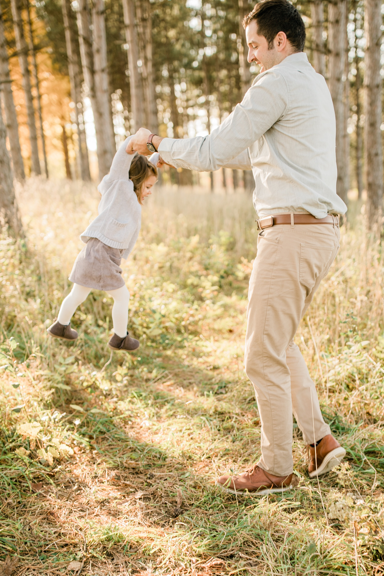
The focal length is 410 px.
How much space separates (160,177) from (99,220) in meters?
13.6

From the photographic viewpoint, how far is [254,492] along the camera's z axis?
238cm

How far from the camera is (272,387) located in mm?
2260

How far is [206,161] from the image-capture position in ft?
6.85

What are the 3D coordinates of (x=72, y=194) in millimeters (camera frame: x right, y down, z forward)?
(-2852, -2232, 9864)

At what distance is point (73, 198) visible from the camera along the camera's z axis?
9.34 m

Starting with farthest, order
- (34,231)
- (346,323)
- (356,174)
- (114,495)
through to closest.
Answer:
1. (356,174)
2. (34,231)
3. (346,323)
4. (114,495)

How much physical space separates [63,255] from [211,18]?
53.8ft

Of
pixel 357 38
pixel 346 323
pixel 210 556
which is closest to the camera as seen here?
pixel 210 556

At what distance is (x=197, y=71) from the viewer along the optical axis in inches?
848

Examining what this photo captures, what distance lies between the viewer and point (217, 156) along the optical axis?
207 centimetres

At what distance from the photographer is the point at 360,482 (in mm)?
2378

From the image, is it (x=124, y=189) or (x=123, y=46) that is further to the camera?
(x=123, y=46)

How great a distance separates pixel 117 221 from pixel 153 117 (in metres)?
14.1

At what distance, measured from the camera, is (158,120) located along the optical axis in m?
20.4

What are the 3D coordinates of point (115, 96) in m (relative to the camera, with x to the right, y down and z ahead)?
(-4.58, -11.41, 24.65)

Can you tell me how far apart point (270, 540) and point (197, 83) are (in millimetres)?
24213

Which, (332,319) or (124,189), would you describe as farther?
(332,319)

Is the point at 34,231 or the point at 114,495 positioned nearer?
the point at 114,495

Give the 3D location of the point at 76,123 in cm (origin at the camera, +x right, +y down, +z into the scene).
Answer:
(-431, -618, 1549)

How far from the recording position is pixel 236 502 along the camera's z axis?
2.34m

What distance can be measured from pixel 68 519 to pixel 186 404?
1346mm

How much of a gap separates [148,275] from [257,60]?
143 inches
